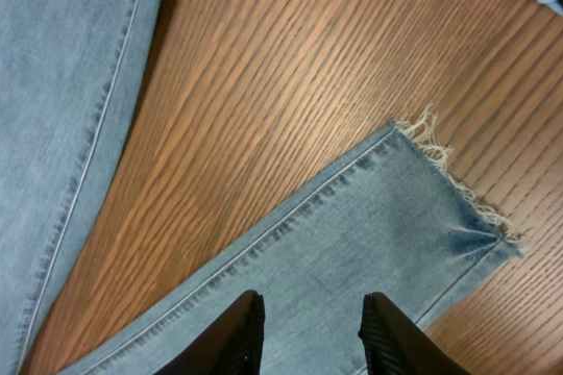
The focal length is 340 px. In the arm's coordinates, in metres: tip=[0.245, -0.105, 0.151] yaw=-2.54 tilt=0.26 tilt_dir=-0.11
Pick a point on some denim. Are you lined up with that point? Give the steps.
Denim: at (66, 47)
Spot straight below the gripper: (356, 179)
Error right in the image ≈ -0.240 m
Error up in the image ≈ 0.097 m
Image right, in the arm's axes = (cos(yaw), sin(yaw)) = (cos(-2.54), sin(-2.54)) = (-0.824, -0.566)
Image up, in the arm's axes = (-sin(yaw), cos(yaw)) = (0.566, -0.824)
Move = error right × image right + error up × image up = -0.240 × (-0.824, -0.566) + 0.097 × (0.566, -0.824) = (0.253, 0.056) m
Goal = tip + move = (0.245, -0.105) + (0.253, 0.056) = (0.498, -0.049) m
Length of the move = √(0.253² + 0.056²) = 0.259 m
Lined up (within 0.02 m)? 0.259 ≥ 0.02, so no
